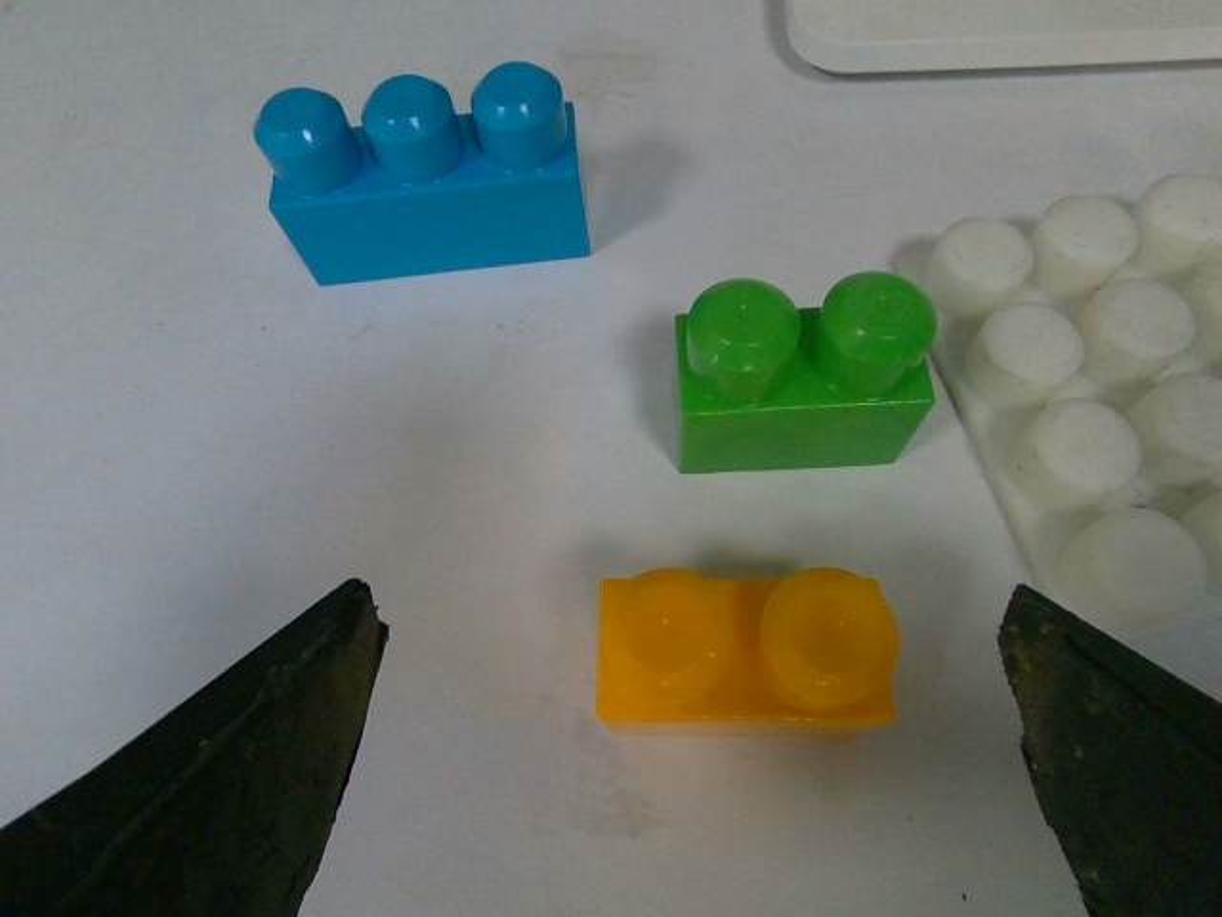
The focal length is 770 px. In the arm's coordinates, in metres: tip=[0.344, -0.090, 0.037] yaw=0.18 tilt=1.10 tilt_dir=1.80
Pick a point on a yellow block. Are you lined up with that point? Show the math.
Yellow block: at (749, 650)
Going straight down, the gripper lands at: (680, 733)
Gap right in the image: about 0.015 m
Gap up in the image: about 0.014 m
Image right, in the arm's axes = (cos(yaw), sin(yaw)) = (cos(0.18), sin(0.18)) = (0.984, 0.179)
Image up, in the arm's axes = (-sin(yaw), cos(yaw)) = (-0.179, 0.984)
Move = gap right * image right + gap up * image up = 0.015 * (0.984, 0.179) + 0.014 * (-0.179, 0.984) = (0.012, 0.016) m
Goal = tip + move = (0.344, -0.090) + (0.012, 0.016) = (0.356, -0.074) m
Distance to move = sqrt(0.012^2 + 0.016^2) = 0.02000 m
Lined up (within 0.02 m)? 0.02000 >= 0.02, so no
